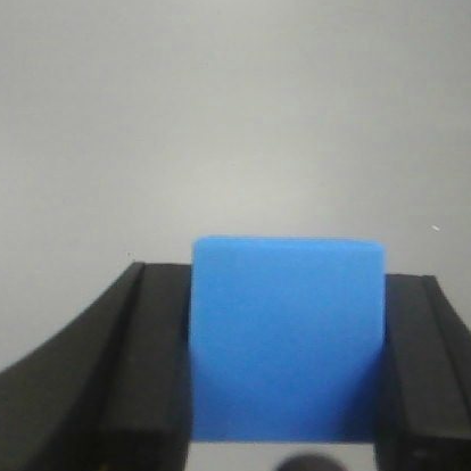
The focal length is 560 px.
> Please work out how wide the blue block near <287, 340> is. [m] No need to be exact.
about 0.03 m
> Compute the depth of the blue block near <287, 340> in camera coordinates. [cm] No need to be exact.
about 10 cm
